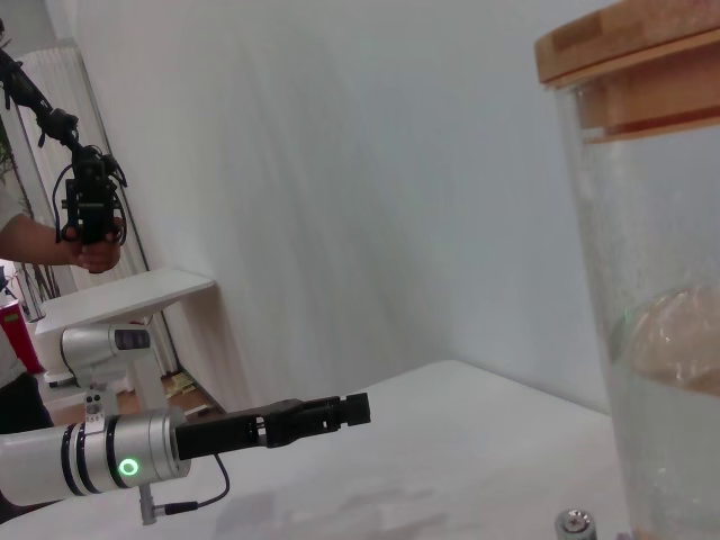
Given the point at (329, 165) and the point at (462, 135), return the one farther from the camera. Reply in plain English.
In terms of distance to the camera, between the point at (329, 165) and the point at (462, 135) the larger belongs to the point at (329, 165).

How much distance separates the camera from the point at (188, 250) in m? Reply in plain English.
Relative to the camera, the point at (188, 250) sits at a depth of 2.281 m.

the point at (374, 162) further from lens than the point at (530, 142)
Yes.

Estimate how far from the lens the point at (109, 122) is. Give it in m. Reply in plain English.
The camera is separated from the point at (109, 122) by 2.865 m.

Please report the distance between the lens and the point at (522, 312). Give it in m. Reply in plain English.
The distance from the camera to the point at (522, 312) comes out to 0.788 m.

